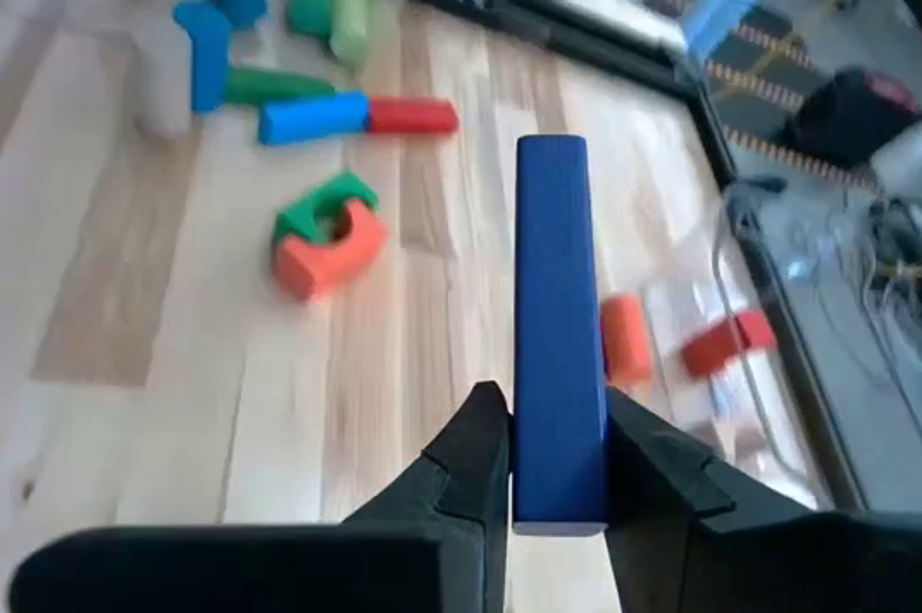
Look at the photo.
Would you say the blue bar block at (560, 491) is closer to the viewer than the light blue block at (207, 92), or farther from the viewer?
Closer.
With the gripper camera view in mind, would the blue bar block at (560, 491) be narrower than 30 mm? (Y/N)
Y.
relative to the blue bar block at (560, 491), is the light blue block at (207, 92) left or right in the picture?
Left.
To get to the blue bar block at (560, 491), does the light blue block at (207, 92) need to travel up or down in the frame?
Down.
